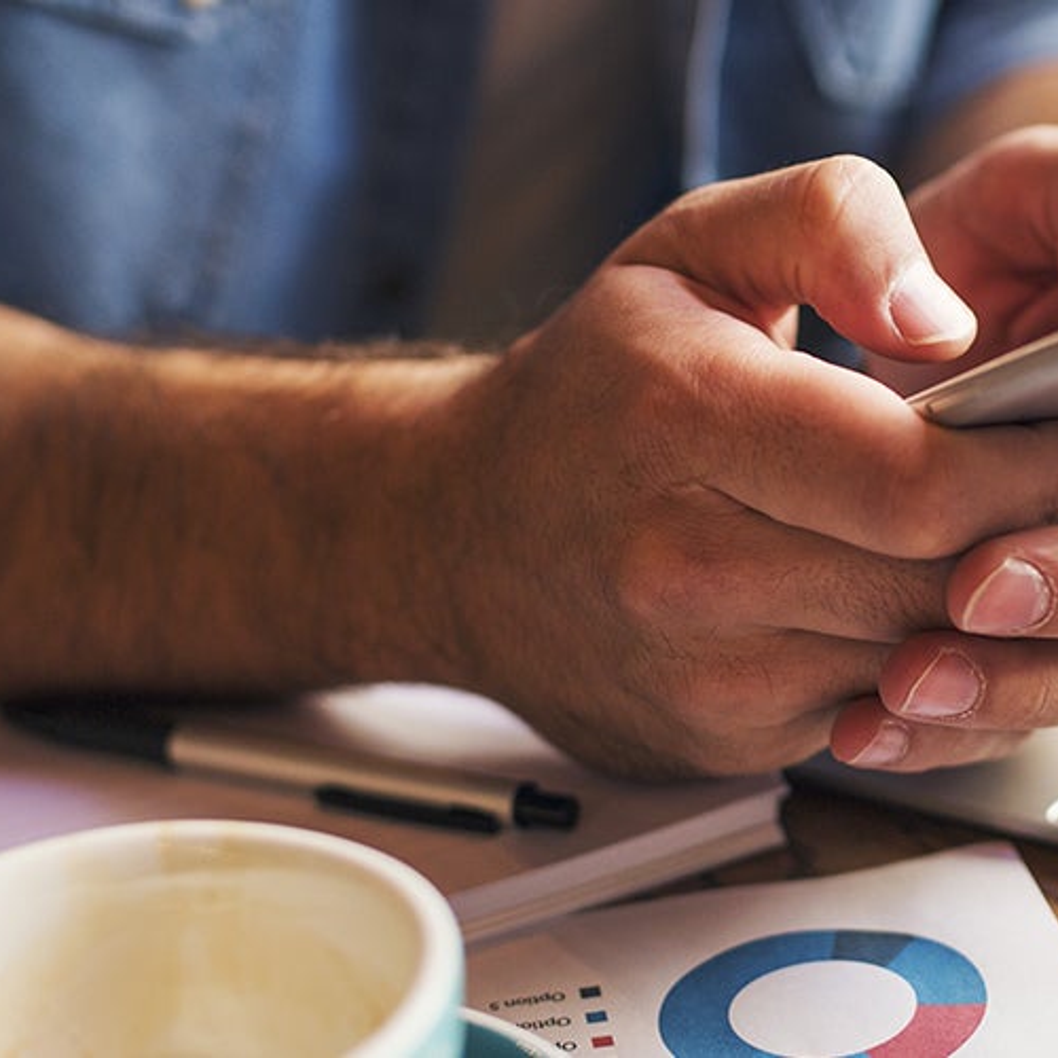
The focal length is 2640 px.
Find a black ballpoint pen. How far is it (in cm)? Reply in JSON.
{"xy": [301, 767], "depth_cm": 55.1}
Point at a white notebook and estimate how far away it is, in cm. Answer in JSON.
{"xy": [485, 874], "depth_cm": 51.0}
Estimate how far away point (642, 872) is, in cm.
51.9
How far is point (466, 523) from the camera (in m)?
0.536
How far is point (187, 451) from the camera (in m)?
0.597
